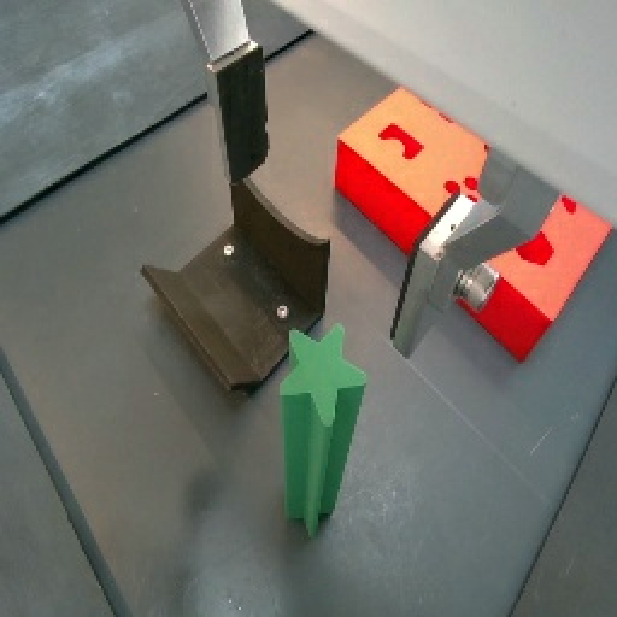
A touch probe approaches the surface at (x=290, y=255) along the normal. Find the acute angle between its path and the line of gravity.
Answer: 87 degrees
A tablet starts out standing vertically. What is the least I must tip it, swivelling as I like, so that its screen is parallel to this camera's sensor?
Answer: 55 degrees
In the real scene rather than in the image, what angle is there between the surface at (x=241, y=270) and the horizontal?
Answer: 1 degree
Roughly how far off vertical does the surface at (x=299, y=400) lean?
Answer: 4 degrees
